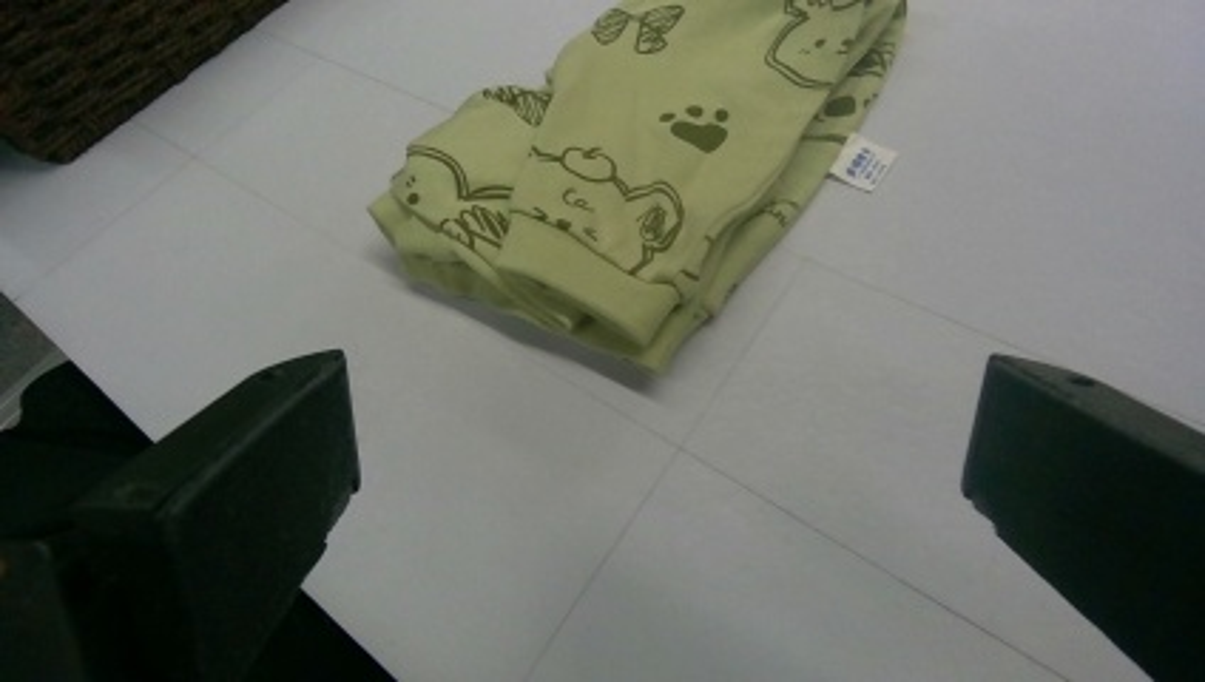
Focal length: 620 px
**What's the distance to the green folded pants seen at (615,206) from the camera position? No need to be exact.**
23 cm

